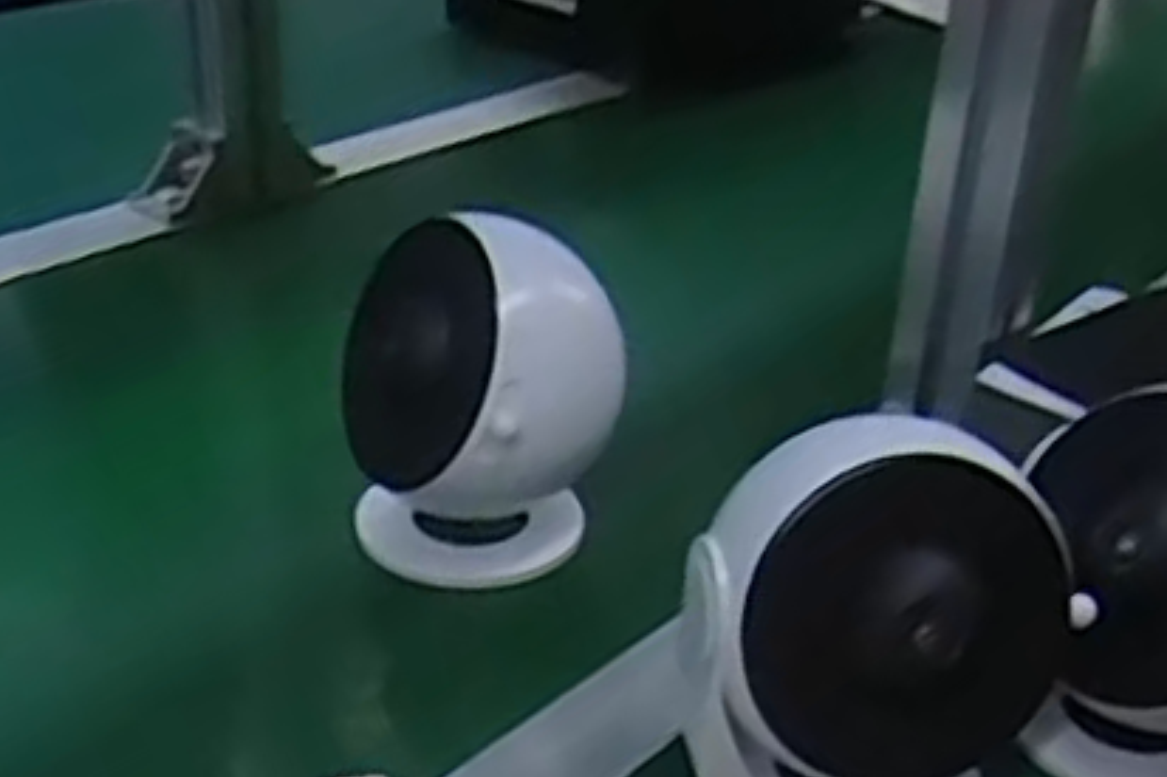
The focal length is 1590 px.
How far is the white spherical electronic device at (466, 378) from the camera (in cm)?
58.8
